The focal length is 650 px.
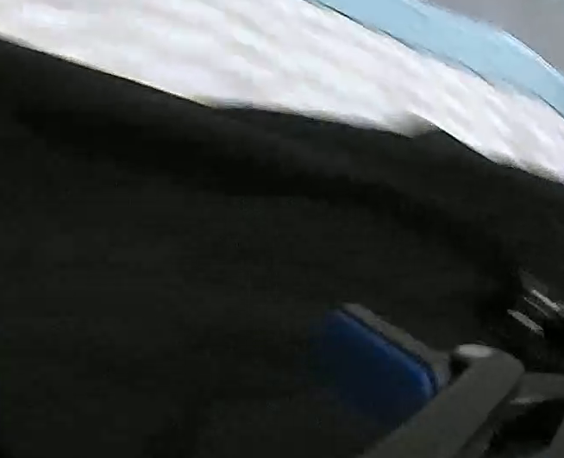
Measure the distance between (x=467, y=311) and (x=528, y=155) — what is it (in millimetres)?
212

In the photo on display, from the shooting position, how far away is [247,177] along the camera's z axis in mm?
285

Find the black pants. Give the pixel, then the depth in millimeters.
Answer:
(143,229), 243 millimeters

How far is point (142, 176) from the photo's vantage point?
0.26m

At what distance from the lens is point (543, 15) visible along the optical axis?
2.321 ft

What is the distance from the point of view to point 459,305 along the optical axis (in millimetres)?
320

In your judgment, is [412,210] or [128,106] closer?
[128,106]

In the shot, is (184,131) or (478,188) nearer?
(184,131)

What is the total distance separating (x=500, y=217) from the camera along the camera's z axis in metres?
0.37

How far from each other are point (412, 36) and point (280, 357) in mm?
353

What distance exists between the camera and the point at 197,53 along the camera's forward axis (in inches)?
14.31

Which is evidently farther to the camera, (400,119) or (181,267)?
(400,119)

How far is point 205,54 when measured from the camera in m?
0.37

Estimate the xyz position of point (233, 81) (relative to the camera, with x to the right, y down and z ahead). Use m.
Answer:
(-0.027, -0.085, 0.367)

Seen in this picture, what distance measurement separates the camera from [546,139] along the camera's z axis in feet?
1.68

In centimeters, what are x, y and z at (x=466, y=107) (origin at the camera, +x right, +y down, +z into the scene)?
(14.7, -9.1, 48.6)

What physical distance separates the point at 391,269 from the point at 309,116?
8.6 centimetres

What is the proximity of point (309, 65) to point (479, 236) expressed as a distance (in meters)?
0.16
